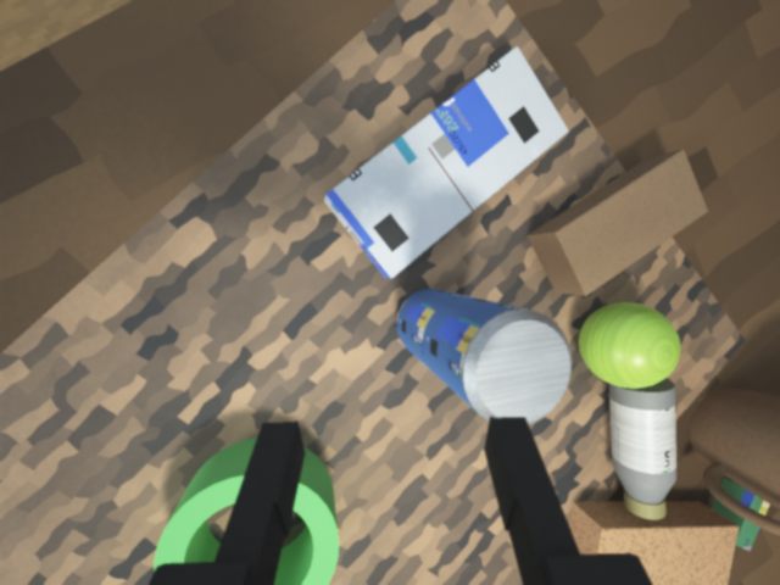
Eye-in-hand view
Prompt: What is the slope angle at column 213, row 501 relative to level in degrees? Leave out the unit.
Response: 0

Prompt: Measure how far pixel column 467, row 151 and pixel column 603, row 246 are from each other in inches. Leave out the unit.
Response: 4.9

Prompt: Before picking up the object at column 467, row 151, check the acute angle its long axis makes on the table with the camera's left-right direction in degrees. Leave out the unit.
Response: 39

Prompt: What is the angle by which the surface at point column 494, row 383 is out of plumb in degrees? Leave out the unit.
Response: 90

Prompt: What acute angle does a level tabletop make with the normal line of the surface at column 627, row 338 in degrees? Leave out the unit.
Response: 41

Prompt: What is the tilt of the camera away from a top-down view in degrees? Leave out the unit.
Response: 13

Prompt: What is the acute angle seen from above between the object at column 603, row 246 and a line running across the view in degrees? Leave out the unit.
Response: 31

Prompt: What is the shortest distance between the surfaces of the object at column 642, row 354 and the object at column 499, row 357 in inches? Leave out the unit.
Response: 3.7

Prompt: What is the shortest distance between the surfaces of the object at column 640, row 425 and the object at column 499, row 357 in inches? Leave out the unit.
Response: 5.5

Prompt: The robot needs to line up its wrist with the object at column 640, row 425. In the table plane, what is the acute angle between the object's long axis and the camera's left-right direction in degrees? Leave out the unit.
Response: 84

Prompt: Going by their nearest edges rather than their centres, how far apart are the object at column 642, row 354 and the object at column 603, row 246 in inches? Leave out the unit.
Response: 0.9

